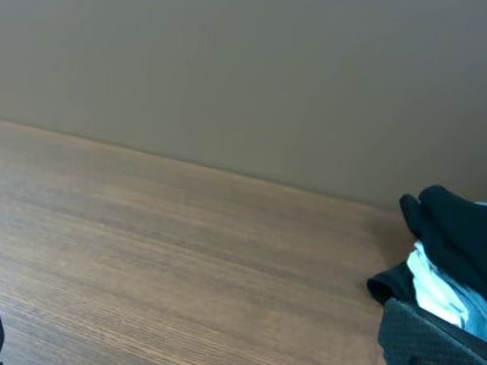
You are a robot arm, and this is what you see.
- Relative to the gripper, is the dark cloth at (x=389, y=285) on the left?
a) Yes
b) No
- b)
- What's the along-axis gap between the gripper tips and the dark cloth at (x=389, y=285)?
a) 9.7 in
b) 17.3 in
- a)
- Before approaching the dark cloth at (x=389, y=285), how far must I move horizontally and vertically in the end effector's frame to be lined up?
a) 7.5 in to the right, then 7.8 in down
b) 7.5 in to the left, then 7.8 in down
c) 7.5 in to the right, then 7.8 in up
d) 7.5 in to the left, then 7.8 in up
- a)
